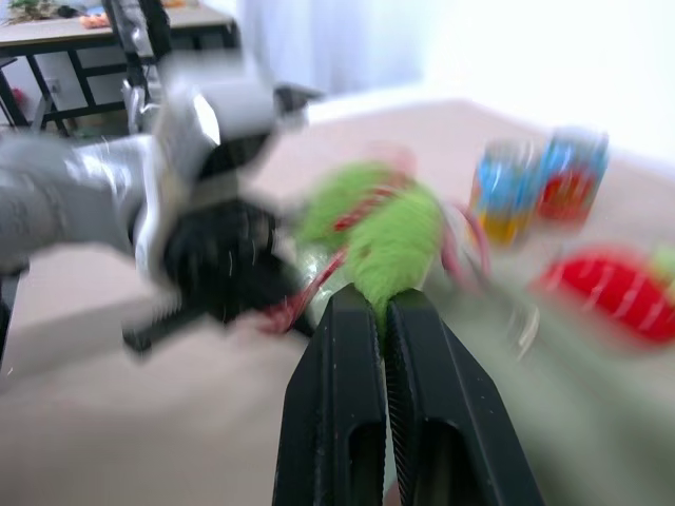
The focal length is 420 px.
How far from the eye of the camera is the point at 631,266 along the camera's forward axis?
1.078ft

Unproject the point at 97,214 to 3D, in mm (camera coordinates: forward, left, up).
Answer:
(227, 129, 21)

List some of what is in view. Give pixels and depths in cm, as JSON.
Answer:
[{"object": "green plush keychain", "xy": [384, 231], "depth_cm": 10.3}]

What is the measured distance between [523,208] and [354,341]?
395mm

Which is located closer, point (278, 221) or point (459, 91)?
point (278, 221)

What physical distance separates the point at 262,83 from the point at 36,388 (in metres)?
0.307

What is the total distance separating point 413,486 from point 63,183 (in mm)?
233

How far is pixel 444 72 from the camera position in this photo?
0.817m

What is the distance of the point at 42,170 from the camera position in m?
0.221

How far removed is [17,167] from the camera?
21.8 cm

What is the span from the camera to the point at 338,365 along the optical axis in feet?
0.217

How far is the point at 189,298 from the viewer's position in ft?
0.649

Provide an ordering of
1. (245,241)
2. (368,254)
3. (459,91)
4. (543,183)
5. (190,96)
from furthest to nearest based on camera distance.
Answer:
(459,91) → (543,183) → (245,241) → (190,96) → (368,254)

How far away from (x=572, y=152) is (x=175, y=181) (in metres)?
0.387

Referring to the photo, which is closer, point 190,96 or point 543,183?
point 190,96

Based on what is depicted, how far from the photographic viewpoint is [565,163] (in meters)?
0.409

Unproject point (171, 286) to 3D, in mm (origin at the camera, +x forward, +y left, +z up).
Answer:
(203, 79, -16)

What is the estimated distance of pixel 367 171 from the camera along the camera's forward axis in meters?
0.135
